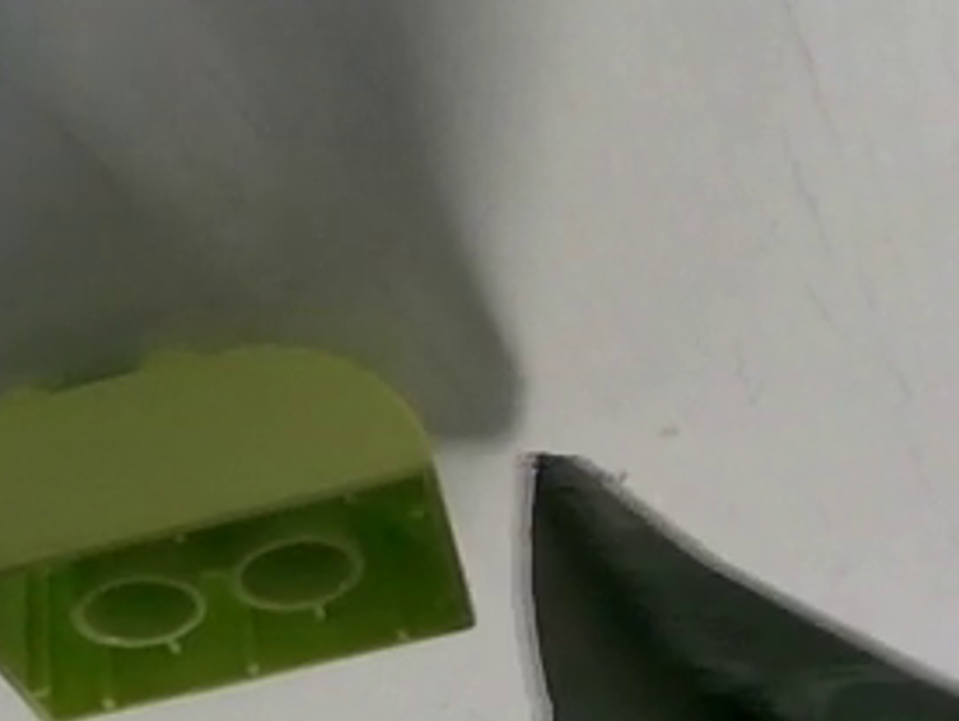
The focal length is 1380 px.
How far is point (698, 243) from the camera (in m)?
0.138
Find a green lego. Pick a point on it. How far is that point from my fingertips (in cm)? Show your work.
Where the fingertips would meet: pixel (235, 483), depth ≈ 14.9 cm
Green lego: pixel (197, 523), depth ≈ 12.2 cm
Ahead = object depth - fingertip depth = 12.2 - 14.9 = -2.7 cm
Right of the fingertips ≈ -0.2 cm
Down from the fingertips ≈ 0.1 cm
Total distance = √(ahead² + right² + down²) = √((-2.7)² + (-0.2)² + 0.1²) = 2.7 cm
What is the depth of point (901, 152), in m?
0.132
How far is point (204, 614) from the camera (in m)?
0.137
